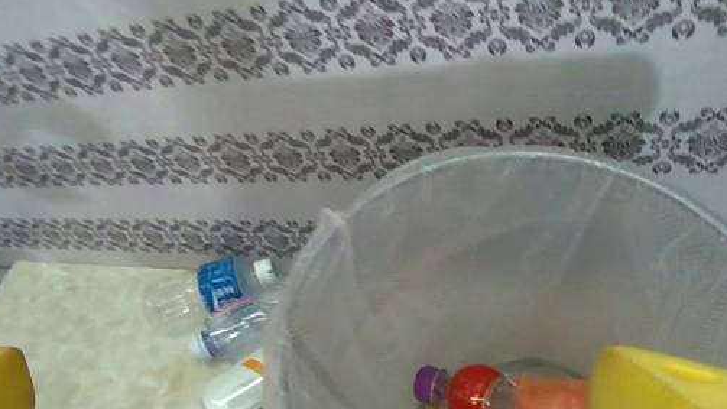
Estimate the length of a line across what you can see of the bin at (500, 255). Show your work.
Physical size ~ 26.5 cm
Edges: (266, 385), (722, 220)
Apparent size = sqrt((722 - 266)**2 + (385 - 220)**2) = 485 px
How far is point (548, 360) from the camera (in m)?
0.508
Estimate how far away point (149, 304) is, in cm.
70.0
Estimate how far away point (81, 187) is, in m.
0.706
